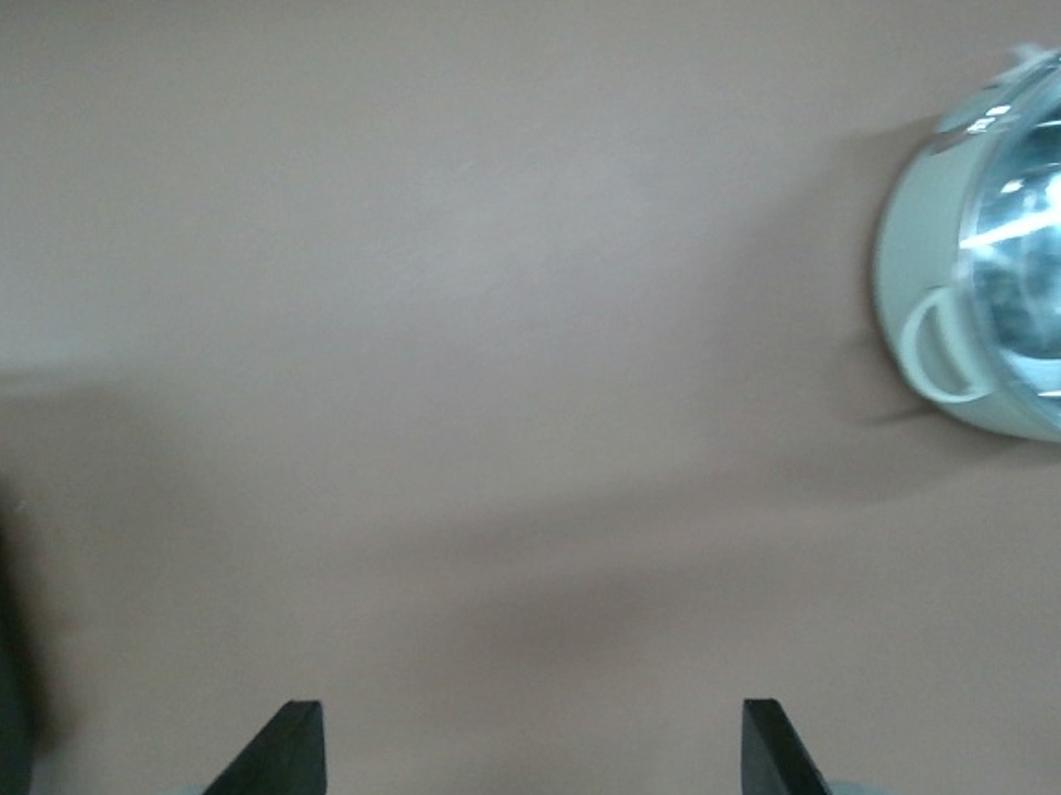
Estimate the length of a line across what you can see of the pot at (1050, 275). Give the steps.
Physical span ≈ 22.4 cm
Opposite edges: (1015, 66), (1015, 435)
Span in the image = 435 - 66 = 369 px
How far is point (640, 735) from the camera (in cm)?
58.9
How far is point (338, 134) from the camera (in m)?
0.517
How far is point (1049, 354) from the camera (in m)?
0.499
